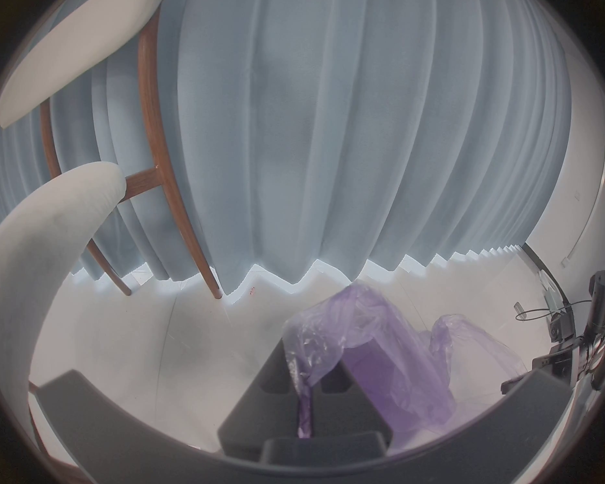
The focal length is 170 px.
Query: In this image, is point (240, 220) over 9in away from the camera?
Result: yes
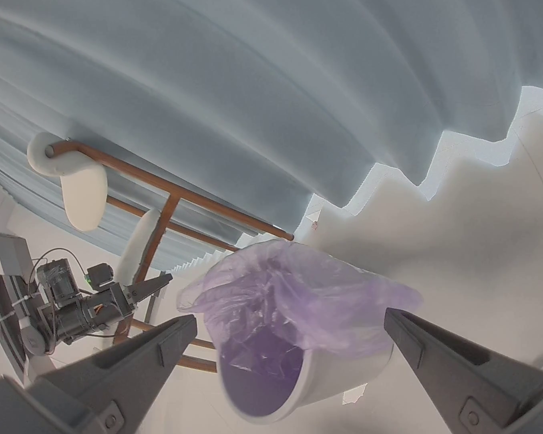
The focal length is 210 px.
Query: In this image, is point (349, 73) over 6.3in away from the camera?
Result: yes
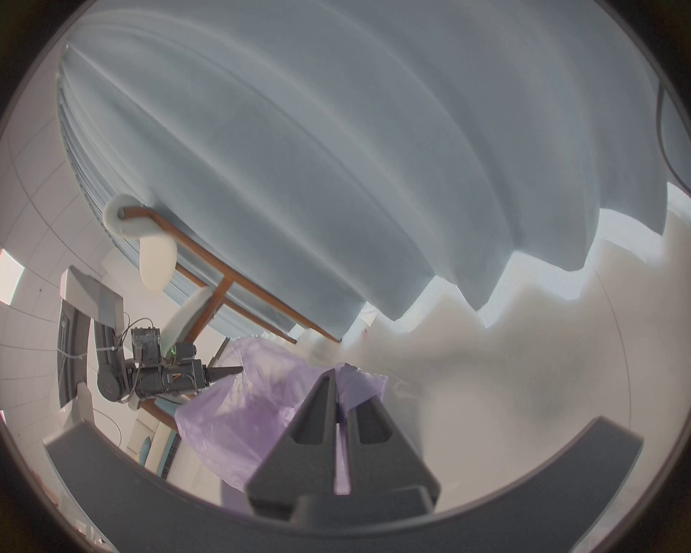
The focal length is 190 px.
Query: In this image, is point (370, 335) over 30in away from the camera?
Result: no
